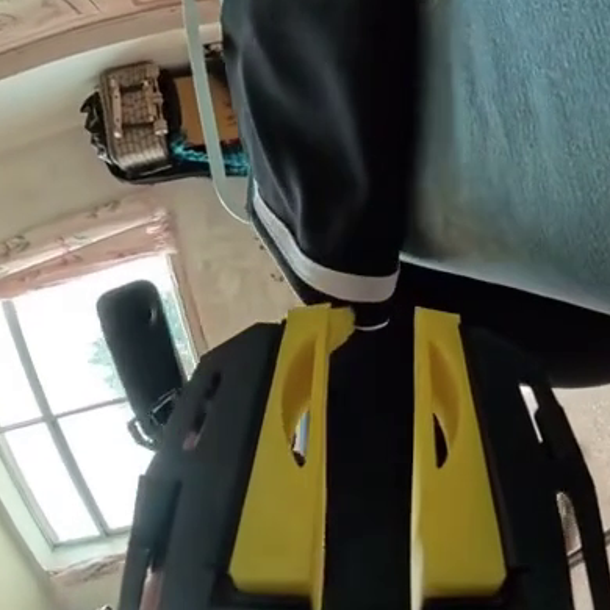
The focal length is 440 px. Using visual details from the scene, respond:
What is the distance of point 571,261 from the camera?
0.105 m

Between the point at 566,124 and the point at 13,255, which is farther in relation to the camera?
the point at 13,255

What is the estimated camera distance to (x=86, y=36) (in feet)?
4.993

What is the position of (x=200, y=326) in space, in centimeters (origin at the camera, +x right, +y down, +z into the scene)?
(-68.7, 13.4, 287.3)

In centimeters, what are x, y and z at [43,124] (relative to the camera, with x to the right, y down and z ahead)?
(-152.9, -103.2, 220.8)

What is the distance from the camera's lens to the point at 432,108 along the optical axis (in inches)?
5.68

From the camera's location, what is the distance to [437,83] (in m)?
0.137

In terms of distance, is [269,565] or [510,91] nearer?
[269,565]

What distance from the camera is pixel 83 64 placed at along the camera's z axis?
1.672 m

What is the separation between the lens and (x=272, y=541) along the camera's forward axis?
0.064 meters

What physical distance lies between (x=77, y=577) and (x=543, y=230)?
14.351ft

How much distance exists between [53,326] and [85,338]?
24.0cm

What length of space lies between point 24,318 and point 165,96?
1871 mm

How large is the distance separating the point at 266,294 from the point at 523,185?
280.0cm

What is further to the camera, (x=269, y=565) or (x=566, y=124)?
(x=566, y=124)

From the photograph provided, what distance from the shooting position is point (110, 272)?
274.7cm

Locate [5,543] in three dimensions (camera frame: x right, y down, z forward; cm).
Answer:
(-248.8, 184.4, 281.1)

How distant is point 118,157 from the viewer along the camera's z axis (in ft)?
6.146

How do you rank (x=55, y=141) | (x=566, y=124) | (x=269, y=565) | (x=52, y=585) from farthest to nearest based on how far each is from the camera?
(x=52, y=585), (x=55, y=141), (x=566, y=124), (x=269, y=565)

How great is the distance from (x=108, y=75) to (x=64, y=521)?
347.0 centimetres

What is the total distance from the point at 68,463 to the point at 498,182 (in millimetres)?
3815

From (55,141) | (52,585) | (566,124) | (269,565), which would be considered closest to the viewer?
(269,565)

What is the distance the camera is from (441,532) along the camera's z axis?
0.204 ft
